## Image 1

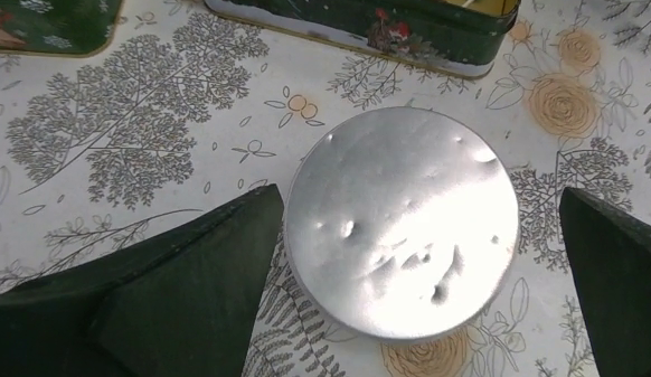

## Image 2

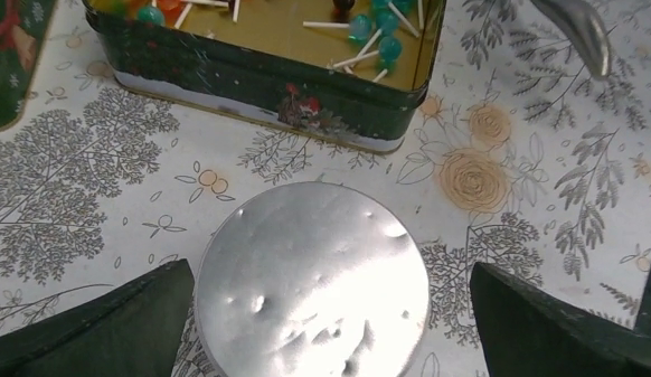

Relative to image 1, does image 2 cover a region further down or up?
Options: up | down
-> up
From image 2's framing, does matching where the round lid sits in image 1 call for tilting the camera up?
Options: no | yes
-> no
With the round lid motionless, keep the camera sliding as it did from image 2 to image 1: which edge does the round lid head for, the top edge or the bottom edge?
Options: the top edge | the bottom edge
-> the top edge
